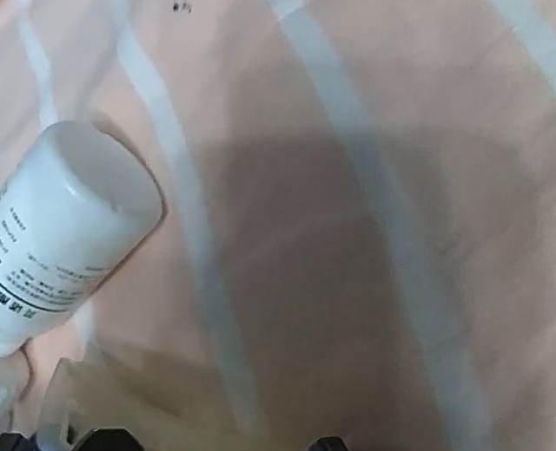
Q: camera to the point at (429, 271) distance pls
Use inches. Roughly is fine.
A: 4 in
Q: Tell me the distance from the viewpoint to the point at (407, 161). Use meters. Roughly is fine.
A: 0.12 m
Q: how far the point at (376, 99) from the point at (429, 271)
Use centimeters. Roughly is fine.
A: 4 cm
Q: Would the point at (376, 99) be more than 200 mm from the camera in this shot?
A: no
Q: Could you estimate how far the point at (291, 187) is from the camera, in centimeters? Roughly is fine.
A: 13 cm
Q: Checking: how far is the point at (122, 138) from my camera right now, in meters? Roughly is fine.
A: 0.16 m
